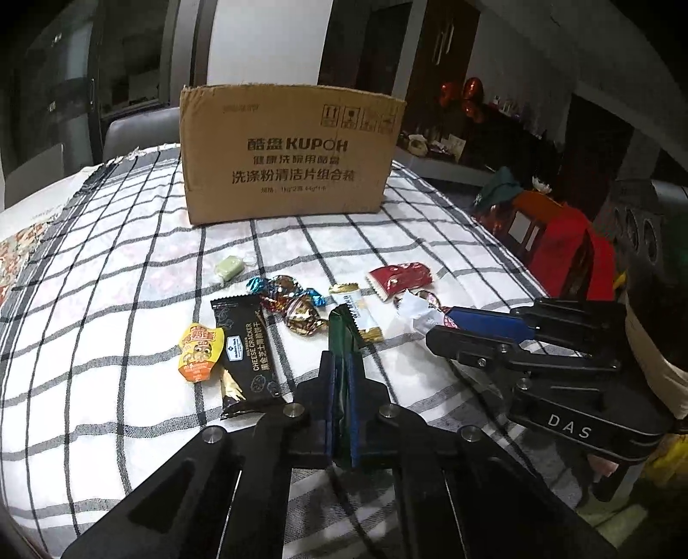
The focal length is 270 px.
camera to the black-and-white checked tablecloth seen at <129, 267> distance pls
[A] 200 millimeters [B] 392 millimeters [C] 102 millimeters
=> [A]
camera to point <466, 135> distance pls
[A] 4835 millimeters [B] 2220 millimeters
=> [B]
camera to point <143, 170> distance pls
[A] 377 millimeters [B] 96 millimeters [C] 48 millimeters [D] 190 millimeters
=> [A]
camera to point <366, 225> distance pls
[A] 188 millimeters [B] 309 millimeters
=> [B]
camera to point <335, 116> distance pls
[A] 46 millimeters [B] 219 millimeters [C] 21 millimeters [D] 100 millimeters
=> [B]
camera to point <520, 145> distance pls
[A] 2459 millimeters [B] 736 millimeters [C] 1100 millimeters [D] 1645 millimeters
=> [A]
